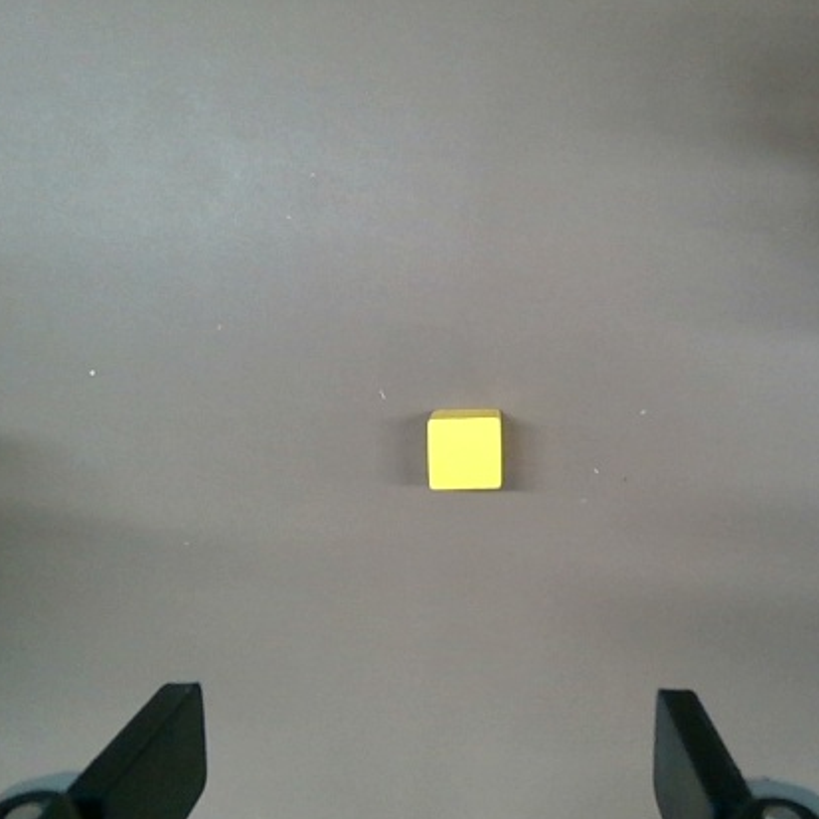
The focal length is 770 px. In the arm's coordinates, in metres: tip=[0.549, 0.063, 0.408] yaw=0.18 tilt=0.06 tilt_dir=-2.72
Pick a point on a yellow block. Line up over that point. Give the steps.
Yellow block: pixel (464, 436)
Where the gripper would land: (496, 447)
Gap right in the image ≈ -0.022 m
Gap up in the image ≈ 0.007 m
Image right, in the arm's axes = (cos(yaw), sin(yaw)) = (cos(0.18), sin(0.18)) = (0.984, 0.179)
Image up, in the arm's axes = (-sin(yaw), cos(yaw)) = (-0.179, 0.984)
Move = gap right × image right + gap up × image up = -0.022 × (0.984, 0.179) + 0.007 × (-0.179, 0.984) = (-0.023, 0.003) m
Goal = tip + move = (0.549, 0.063) + (-0.023, 0.003) = (0.526, 0.066) m
Distance to move = √((-0.023)² + 0.003²) = 0.023 m
Lined up before moving (within 0.02 m)? 0.023 ≥ 0.02, so no
